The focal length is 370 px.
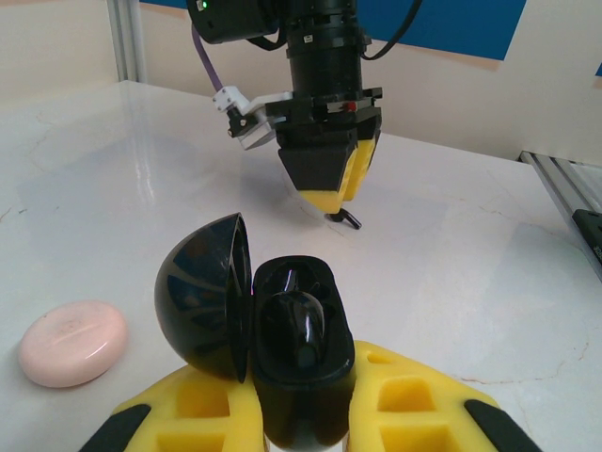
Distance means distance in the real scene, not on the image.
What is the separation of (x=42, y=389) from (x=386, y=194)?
13.26 inches

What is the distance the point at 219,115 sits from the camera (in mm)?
573

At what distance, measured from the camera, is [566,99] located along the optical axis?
54.6 cm

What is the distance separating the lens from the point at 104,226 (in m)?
0.301

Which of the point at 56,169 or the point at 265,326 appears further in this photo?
the point at 56,169

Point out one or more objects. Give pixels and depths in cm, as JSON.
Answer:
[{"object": "pink case", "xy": [74, 344], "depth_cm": 18.2}, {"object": "worktop", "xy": [470, 273], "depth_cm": 30.4}, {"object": "black charging case", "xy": [296, 349], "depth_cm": 6.5}, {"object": "black earbud", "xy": [347, 219], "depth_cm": 34.2}]

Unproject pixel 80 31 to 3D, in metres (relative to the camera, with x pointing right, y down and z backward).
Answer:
(-0.371, -0.325, -0.614)

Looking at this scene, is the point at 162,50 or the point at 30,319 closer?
the point at 30,319

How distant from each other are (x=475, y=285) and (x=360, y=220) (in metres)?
0.116

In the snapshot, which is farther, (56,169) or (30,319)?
(56,169)

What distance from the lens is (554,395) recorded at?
214 mm

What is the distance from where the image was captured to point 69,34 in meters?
0.595

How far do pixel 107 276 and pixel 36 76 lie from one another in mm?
489

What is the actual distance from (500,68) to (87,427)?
64.4cm

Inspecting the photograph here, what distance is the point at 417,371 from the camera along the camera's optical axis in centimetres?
7.1

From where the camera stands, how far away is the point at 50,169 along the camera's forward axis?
1.211 feet

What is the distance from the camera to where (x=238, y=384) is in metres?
0.066

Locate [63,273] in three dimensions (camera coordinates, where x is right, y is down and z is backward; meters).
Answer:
(-0.163, 0.033, -0.251)
